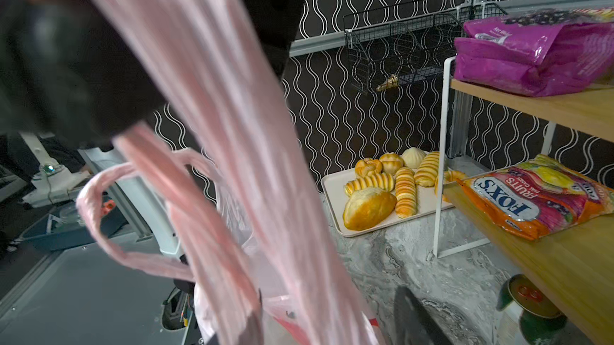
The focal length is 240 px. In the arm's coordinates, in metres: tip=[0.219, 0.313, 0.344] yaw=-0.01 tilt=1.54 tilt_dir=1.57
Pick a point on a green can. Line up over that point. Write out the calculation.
Green can: at (529, 324)
Spot straight below the gripper: below the image
Offset right in the image ≈ 0.214 m
Offset up in the image ≈ 0.101 m
Image right, in the arm's axes = (cos(yaw), sin(yaw)) = (cos(-0.01), sin(-0.01)) = (1.000, -0.010)
Image up, in the arm's axes = (-sin(yaw), cos(yaw)) = (0.010, 1.000)
Move = offset right * image right + offset up * image up = 0.214 * (1.000, -0.010) + 0.101 * (0.010, 1.000) = (0.215, 0.099) m
Target = tip + move = (0.219, 0.313) + (0.215, 0.099) = (0.434, 0.412) m
Distance to move = sqrt(0.215^2 + 0.099^2) = 0.237 m
Lined up before the move (within 0.02 m)? 0.237 >= 0.02, so no
